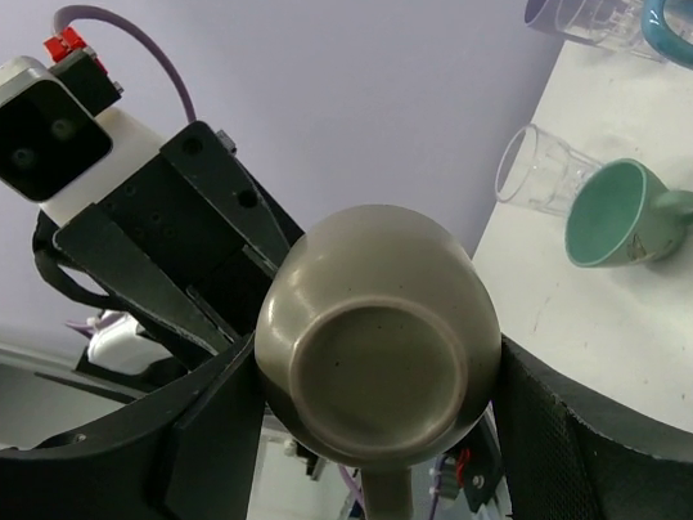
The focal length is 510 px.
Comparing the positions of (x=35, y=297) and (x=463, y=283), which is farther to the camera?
(x=35, y=297)

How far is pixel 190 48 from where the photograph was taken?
2.368 feet

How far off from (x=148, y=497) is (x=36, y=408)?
9.532 ft

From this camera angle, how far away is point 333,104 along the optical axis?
0.755m

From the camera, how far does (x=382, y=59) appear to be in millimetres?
733

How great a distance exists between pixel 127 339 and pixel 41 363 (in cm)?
58.7

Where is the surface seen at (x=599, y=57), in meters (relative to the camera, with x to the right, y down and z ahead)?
(0.298, -0.238, 0.574)

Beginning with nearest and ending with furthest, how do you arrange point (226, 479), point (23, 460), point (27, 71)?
point (23, 460)
point (226, 479)
point (27, 71)

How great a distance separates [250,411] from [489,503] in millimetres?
487

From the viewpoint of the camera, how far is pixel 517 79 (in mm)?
744

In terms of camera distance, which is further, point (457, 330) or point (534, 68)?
point (534, 68)

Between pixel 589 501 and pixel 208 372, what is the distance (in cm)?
7.6

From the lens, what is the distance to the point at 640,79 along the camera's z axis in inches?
18.91

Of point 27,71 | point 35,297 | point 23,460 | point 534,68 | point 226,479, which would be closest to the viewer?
point 23,460

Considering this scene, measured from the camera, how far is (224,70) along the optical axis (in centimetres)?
73.4

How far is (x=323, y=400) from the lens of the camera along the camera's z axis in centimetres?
11.0

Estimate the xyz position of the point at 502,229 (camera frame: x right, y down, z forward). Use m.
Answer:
(0.224, -0.043, 0.714)

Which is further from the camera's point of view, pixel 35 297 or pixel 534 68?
pixel 35 297

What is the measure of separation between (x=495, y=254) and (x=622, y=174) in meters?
0.335

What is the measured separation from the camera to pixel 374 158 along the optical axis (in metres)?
0.784

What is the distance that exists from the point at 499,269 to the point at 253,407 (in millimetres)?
602

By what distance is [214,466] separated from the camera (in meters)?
0.098

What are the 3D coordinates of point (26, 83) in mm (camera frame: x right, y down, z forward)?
(-117, -65, 193)
